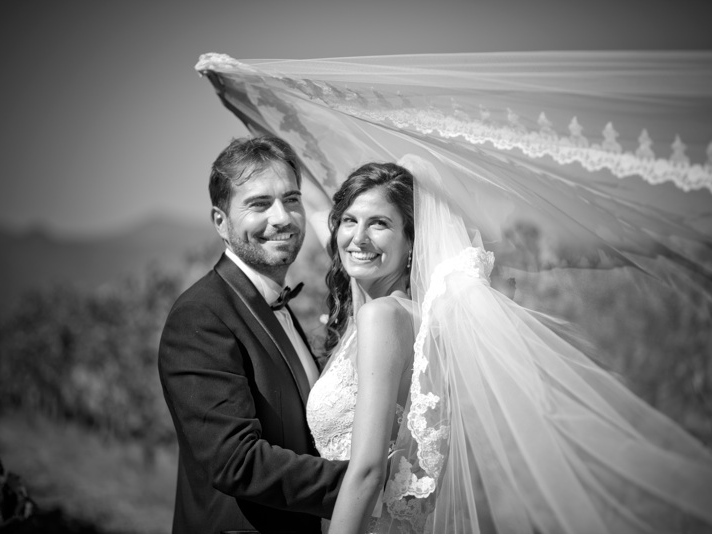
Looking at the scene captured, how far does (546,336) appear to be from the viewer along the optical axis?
232 centimetres

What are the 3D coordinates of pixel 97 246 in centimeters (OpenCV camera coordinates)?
(-405, -32, 1116)

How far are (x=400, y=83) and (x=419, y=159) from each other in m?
0.30

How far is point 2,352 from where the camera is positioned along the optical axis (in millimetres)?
8973

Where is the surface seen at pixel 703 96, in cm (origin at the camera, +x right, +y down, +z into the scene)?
(103, -50, 208)

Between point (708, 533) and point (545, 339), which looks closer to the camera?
point (708, 533)

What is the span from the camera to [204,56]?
3.12 meters

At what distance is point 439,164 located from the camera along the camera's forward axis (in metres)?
2.65

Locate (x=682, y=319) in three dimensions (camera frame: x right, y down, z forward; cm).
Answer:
(143, 23, 309)

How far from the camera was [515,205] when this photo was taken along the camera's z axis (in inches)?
98.4

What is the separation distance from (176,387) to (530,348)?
1.27m

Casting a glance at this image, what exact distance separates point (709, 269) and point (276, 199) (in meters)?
1.62

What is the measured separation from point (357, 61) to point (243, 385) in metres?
1.37

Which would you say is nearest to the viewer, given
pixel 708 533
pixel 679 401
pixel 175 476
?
pixel 708 533

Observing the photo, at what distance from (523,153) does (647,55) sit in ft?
1.60

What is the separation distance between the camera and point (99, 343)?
8535 millimetres

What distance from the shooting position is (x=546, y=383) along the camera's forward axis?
218 centimetres

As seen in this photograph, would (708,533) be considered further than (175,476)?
No

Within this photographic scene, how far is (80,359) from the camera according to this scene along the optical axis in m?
8.69

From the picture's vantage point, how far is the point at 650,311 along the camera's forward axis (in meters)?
2.70

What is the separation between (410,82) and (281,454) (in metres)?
1.44

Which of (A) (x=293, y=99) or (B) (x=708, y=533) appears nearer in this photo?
(B) (x=708, y=533)

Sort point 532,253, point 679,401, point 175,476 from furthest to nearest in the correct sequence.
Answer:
point 175,476, point 679,401, point 532,253
